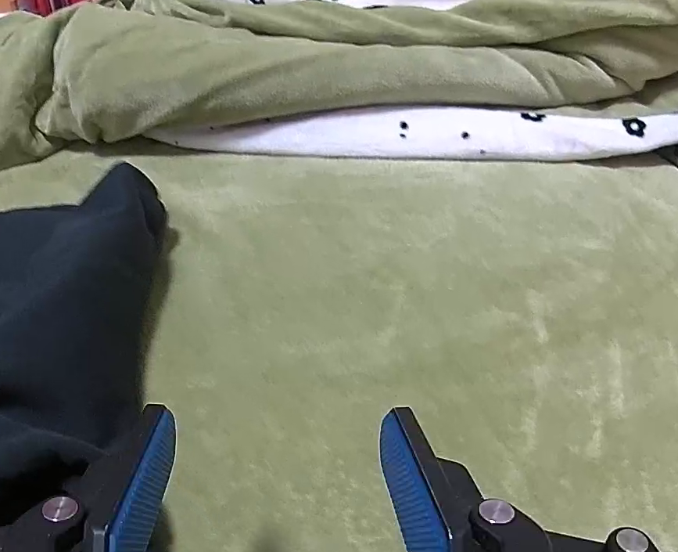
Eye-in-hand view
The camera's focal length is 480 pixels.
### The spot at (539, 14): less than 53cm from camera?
Yes

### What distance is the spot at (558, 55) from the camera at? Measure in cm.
Around 40cm

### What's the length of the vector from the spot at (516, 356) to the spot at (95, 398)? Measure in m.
Around 0.21m

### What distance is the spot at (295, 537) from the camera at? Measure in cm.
Around 17cm

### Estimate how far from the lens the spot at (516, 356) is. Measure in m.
Around 0.23m

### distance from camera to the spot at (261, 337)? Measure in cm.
Around 25cm

